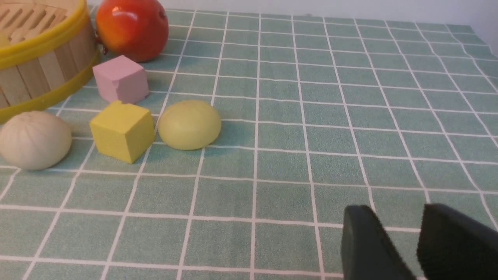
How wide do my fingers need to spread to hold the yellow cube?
Approx. 5.5 centimetres.
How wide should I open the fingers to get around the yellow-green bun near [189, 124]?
Approx. 5.6 centimetres.
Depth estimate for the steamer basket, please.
Approx. 33.7 centimetres.
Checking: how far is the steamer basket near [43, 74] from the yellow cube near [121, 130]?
Approx. 12.2 centimetres.
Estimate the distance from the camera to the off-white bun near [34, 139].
Approx. 27.5 centimetres.
